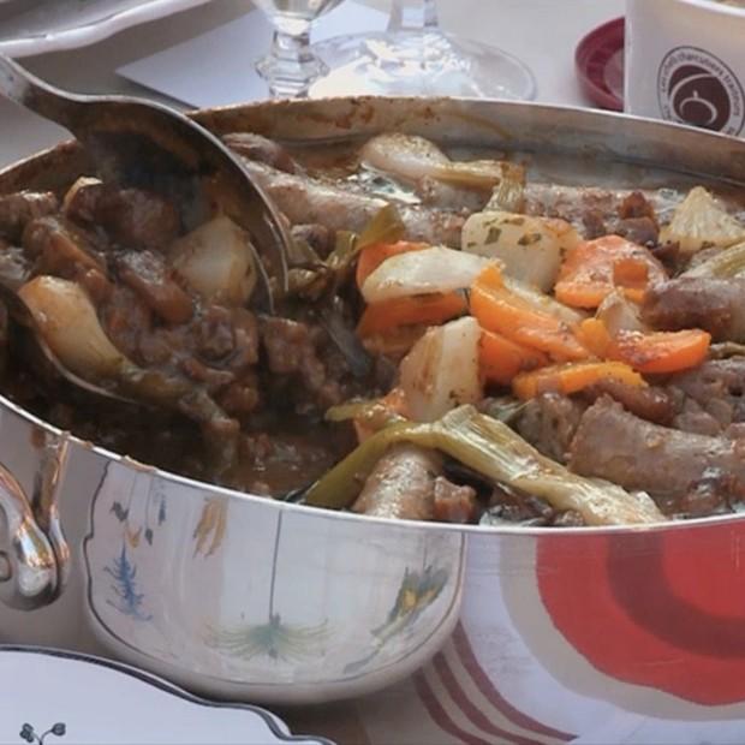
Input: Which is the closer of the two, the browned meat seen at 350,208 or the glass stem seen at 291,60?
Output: the browned meat
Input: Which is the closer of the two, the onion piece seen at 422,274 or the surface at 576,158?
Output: the onion piece seen at 422,274
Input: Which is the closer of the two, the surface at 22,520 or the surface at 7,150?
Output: the surface at 22,520
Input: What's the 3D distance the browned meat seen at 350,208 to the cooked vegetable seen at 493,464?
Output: 16.3 centimetres
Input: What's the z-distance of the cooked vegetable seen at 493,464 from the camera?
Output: 74.6 centimetres
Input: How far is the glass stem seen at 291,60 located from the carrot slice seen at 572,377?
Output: 37.3 centimetres
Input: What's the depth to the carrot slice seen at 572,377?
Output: 78.1 centimetres
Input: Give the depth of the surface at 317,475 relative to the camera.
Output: 78.7 centimetres
